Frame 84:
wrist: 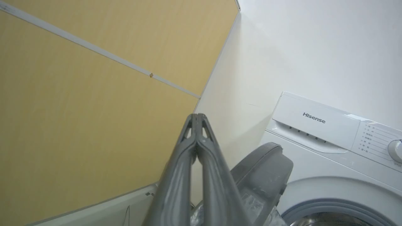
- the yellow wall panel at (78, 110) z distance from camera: 0.547 m
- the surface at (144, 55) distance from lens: 0.670 m
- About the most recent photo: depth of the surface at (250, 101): 1.024 m
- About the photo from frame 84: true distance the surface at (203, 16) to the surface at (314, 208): 0.966 m
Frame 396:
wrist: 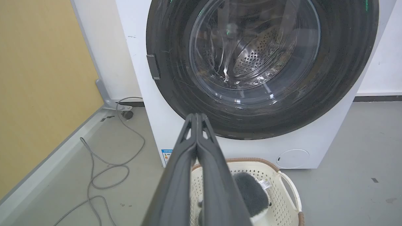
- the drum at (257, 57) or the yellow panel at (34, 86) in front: the drum
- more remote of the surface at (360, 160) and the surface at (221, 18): the surface at (360, 160)
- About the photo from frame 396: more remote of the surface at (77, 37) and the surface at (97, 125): the surface at (97, 125)
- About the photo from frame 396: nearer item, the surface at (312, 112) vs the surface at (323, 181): the surface at (312, 112)
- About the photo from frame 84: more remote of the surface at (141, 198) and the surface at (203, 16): the surface at (141, 198)
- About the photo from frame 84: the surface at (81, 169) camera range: 0.635 m
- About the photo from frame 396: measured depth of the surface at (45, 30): 0.680 m
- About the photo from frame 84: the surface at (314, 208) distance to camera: 0.393 m
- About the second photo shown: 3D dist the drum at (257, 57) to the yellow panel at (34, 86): 0.915 m
